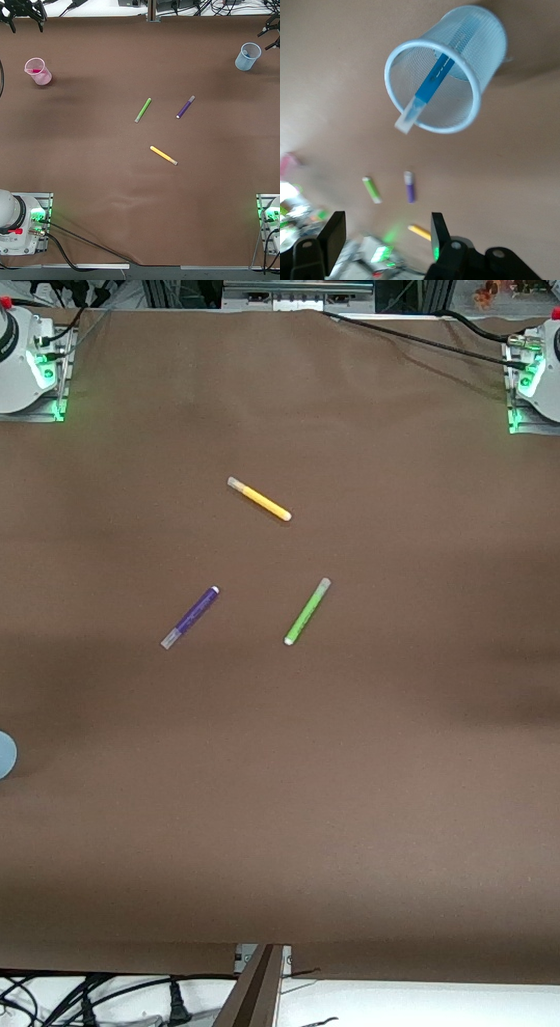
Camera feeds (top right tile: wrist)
[request] Looking at this photo, is the surface at (543, 223) farther from the camera than the marker at (427, 90)? Write 1 for yes and 0 for no.
[reply] 1
[request] If I drew a straight line from the marker at (427, 90) to the surface at (555, 66), how long would it be? Roughly is fine.
[reply] About 0.13 m.
[request] From this vantage point, how far off is the surface at (322, 259)? Roughly is fine.
[reply] About 0.11 m.
[request] Which is closer to the camera if you compare the surface at (296, 44) and the surface at (533, 98)?
[reply] The surface at (533, 98).
[request] Report the depth value at the surface at (555, 66). Roughly is fine.
[reply] About 0.22 m.
[request] Quick one: depth of the surface at (309, 44)? Roughly is fine.
[reply] About 0.38 m.
[request] what depth is the surface at (419, 165) at
Roughly is fine.
[reply] About 0.47 m.
